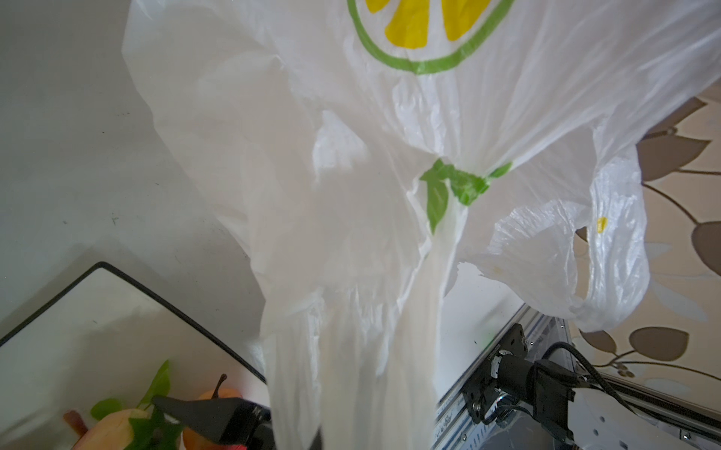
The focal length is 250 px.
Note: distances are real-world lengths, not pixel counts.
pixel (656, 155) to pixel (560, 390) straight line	0.42 m
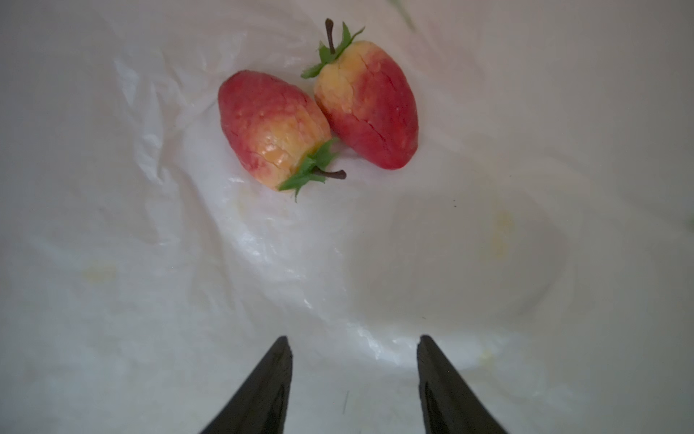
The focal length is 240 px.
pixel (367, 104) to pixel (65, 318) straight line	0.20 m
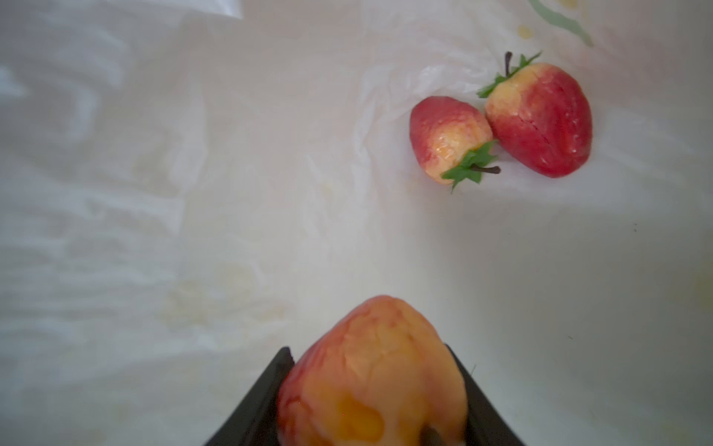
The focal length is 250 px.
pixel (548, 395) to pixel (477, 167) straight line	0.14 m
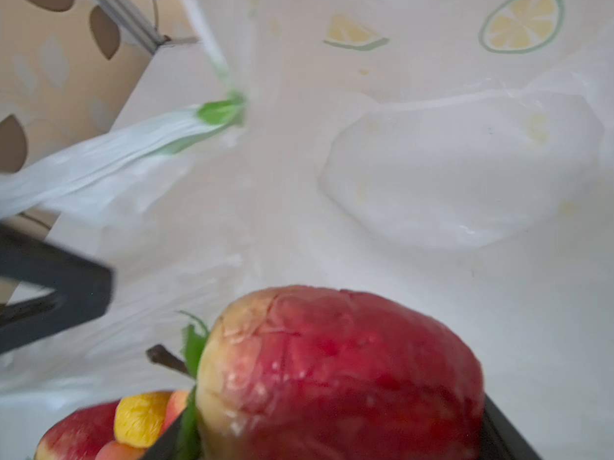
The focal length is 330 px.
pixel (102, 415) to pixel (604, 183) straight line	0.51 m
